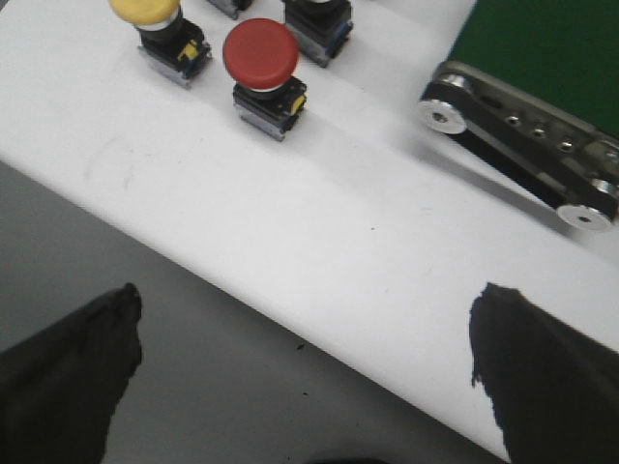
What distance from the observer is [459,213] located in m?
0.297

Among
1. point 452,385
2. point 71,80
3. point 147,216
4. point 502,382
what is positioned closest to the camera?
point 502,382

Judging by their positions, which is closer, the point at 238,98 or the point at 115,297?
the point at 115,297

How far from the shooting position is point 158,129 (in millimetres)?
308

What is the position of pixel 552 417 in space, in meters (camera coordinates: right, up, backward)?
(0.040, -0.034, -0.080)

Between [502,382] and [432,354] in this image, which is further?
[432,354]

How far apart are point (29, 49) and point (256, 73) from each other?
0.186 meters

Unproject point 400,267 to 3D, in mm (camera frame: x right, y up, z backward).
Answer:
(55, -33, -289)

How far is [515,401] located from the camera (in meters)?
0.093

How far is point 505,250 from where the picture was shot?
29.1 centimetres

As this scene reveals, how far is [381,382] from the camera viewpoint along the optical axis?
10.85 inches

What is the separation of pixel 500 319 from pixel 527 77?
18.1 cm

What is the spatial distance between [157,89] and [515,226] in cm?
24.5

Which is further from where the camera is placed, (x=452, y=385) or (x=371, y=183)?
(x=371, y=183)

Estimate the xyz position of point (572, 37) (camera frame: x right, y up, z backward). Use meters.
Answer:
(0.133, 0.089, -0.245)

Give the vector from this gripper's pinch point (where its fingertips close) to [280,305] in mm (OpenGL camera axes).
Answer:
(-17, -23, -168)

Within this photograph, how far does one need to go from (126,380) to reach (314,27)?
9.31 inches

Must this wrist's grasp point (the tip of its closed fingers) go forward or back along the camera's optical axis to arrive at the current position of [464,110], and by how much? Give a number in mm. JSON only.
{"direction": "forward", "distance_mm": 121}

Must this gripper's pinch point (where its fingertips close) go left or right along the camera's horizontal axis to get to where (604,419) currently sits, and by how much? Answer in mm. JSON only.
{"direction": "right", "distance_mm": 41}

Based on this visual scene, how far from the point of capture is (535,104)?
0.773 ft

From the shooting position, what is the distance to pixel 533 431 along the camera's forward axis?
0.285 ft

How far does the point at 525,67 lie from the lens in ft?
0.791

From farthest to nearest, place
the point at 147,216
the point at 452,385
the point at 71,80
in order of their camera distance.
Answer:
the point at 71,80 > the point at 147,216 > the point at 452,385

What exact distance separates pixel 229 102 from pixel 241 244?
0.309 ft

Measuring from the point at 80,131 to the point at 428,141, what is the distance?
22.3 cm

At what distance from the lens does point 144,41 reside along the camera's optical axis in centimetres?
27.8

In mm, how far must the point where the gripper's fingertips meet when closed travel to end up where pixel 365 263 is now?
176
